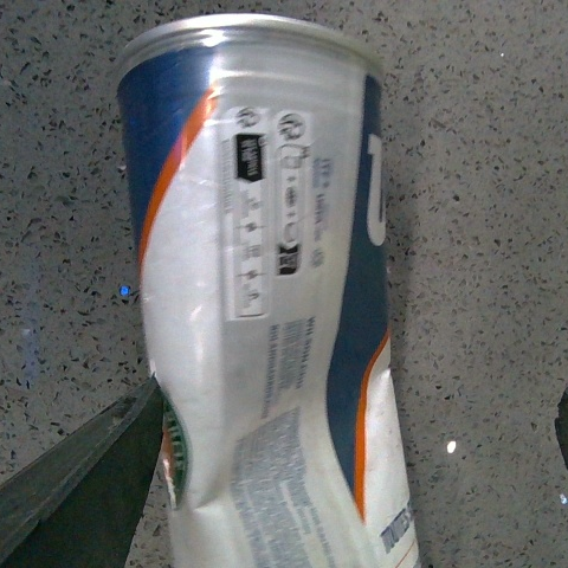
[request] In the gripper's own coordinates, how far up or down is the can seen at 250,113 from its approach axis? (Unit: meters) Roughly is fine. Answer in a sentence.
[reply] The gripper's vertical error to the can seen at 250,113, expressed in its own frame, is 0.05 m up.
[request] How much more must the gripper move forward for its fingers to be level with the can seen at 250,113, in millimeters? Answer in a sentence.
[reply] Moving straight along its axis, the tool tip reaches the level of the can seen at 250,113 after 24 mm.
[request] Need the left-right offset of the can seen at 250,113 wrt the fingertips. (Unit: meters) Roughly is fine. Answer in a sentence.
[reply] The horizontal offset in the image from the tool tip to the can seen at 250,113 is 0.02 m left.
